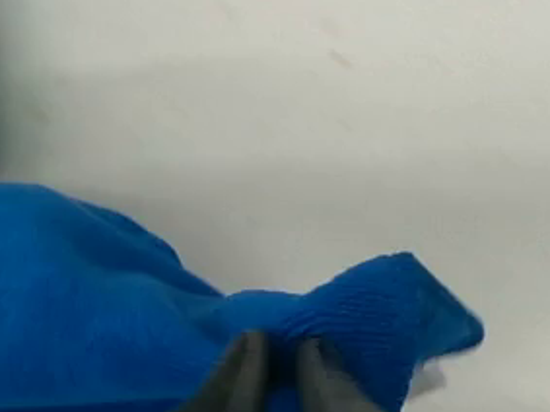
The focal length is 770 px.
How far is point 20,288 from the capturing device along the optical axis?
195 mm

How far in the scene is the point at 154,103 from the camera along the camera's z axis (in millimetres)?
591

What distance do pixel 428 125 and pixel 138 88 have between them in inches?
9.27

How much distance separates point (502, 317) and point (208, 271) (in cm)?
20.1

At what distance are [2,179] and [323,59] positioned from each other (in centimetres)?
28.8

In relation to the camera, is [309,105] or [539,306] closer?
[539,306]

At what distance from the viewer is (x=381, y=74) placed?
0.52m

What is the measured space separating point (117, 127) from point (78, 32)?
0.10 m

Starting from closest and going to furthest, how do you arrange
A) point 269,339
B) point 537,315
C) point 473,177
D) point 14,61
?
point 269,339 < point 537,315 < point 473,177 < point 14,61

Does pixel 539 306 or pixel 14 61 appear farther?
pixel 14 61

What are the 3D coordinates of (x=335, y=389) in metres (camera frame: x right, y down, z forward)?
(0.009, 0.026, 0.108)

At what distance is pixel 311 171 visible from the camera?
516 millimetres

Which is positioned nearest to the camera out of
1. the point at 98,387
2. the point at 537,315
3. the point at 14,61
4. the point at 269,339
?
the point at 269,339

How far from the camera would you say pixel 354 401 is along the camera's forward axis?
10.3cm

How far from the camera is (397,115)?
1.646 feet

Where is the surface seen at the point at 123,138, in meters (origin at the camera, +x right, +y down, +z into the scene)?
(-0.116, -0.051, 0.595)

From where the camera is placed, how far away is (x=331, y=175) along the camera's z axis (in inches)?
20.07

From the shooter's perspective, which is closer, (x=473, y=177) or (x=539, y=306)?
(x=539, y=306)

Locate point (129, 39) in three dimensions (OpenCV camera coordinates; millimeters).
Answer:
(-116, -131, 621)

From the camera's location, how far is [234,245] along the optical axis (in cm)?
52.6

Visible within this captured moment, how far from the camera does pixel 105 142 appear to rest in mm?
601

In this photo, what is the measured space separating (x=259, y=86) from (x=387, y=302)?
42.5 centimetres

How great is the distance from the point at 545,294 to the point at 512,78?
137mm
